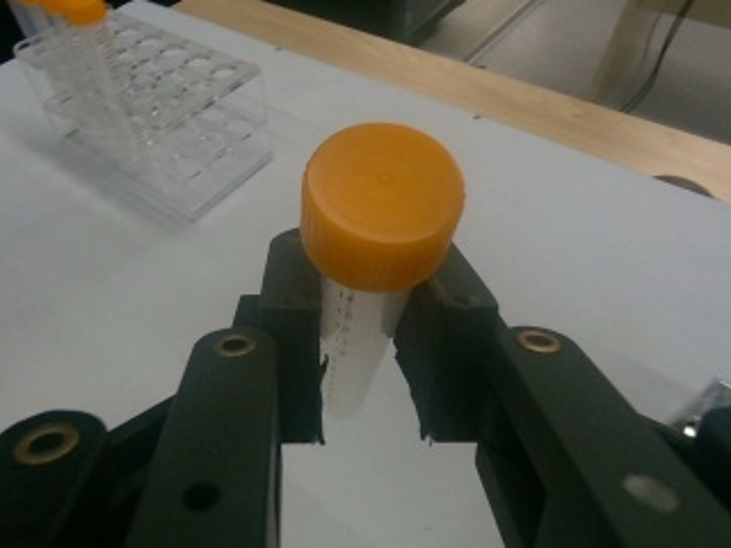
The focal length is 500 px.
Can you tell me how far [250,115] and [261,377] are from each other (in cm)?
30.2

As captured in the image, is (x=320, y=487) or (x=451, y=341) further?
(x=320, y=487)

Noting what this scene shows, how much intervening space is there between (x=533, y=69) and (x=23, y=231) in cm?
180.4

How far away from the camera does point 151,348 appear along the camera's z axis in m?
0.258

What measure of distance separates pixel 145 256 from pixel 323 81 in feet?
0.736

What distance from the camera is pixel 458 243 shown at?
1.021ft

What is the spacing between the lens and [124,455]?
64 mm

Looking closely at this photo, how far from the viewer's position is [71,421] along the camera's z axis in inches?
2.31

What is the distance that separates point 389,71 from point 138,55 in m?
0.238

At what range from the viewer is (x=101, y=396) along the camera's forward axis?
0.785 ft

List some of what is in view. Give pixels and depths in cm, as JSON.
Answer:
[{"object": "orange cap", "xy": [382, 202], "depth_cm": 6.8}, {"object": "tube", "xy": [364, 300], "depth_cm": 8.3}]

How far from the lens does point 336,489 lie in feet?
0.718

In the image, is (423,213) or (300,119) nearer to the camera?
(423,213)

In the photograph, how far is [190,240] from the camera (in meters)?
0.306

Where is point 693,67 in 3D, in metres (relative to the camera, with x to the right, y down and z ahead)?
(1.096, -0.696, 1.761)

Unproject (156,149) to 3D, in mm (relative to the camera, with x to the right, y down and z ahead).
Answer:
(-125, -75, 287)

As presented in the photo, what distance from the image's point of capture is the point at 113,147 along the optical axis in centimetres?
32.7

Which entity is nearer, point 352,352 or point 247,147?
point 352,352
